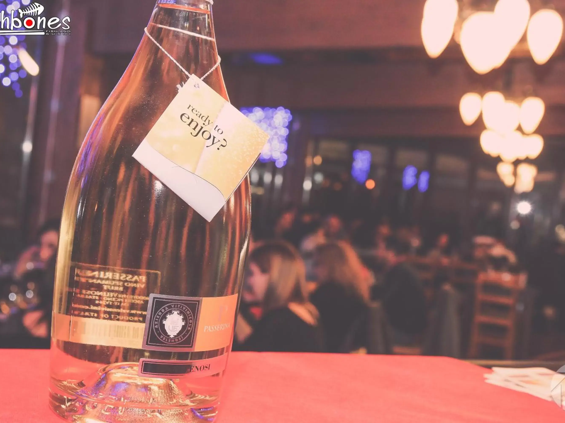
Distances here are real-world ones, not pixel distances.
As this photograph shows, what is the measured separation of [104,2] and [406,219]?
27.5 ft

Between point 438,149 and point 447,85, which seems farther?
point 438,149

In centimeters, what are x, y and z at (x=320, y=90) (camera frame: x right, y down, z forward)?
(47, -149, 769)

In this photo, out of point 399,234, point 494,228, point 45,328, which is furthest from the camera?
point 494,228

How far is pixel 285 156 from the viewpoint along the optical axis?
10.9 metres

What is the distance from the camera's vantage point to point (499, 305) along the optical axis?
622 centimetres

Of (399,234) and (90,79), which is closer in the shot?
(90,79)

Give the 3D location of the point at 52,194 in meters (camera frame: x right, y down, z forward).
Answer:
(-2.03, -0.15, 5.53)

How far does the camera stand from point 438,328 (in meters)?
4.14

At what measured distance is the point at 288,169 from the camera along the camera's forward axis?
10906 millimetres

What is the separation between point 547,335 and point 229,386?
28.8ft

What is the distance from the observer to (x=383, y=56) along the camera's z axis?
20.3 ft

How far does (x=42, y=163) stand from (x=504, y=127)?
13.5ft

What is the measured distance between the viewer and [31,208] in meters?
5.65

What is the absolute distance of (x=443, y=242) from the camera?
10015 millimetres

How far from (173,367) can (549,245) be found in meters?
12.2

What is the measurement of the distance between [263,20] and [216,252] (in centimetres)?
473

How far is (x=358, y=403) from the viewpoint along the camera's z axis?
45 cm

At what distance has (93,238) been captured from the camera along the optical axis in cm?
45

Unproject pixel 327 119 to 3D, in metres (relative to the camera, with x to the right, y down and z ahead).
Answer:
(0.76, -1.55, 10.48)

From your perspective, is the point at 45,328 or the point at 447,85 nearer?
the point at 45,328

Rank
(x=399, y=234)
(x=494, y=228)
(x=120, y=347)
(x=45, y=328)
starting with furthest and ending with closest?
(x=494, y=228), (x=399, y=234), (x=45, y=328), (x=120, y=347)

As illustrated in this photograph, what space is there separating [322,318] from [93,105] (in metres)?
3.16
